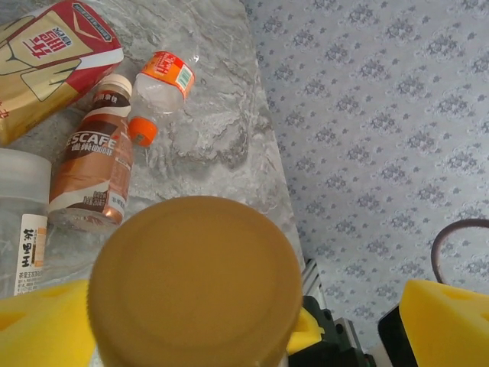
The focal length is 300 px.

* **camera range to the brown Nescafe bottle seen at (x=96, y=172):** 248 millimetres.
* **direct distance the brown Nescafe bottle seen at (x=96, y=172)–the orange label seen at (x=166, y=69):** 163 millimetres.
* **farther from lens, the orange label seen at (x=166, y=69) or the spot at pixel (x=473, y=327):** The orange label seen at (x=166, y=69).
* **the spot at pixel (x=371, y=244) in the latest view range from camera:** 720 millimetres.
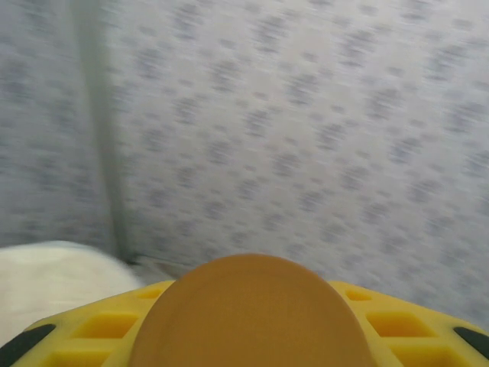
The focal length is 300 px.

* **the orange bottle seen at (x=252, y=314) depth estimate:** 67 millimetres.
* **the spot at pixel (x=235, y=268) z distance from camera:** 76 millimetres.
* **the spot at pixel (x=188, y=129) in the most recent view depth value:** 502 millimetres.
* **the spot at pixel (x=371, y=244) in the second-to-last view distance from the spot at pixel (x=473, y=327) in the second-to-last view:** 711 millimetres.
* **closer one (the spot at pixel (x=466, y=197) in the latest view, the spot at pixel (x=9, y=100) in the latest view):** The spot at pixel (x=9, y=100) in the latest view.
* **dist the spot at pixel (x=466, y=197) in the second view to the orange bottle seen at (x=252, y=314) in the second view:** 552 millimetres.
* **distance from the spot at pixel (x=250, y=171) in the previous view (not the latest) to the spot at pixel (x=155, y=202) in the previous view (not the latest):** 244 millimetres.
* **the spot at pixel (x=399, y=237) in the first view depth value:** 685 millimetres.
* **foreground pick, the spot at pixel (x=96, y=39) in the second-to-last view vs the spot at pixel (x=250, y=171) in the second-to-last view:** The spot at pixel (x=96, y=39) in the second-to-last view.
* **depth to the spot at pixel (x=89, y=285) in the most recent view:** 316 millimetres.
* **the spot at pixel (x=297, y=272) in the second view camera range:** 75 millimetres.
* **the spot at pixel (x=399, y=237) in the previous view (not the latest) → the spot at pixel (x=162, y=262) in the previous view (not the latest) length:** 732 millimetres.
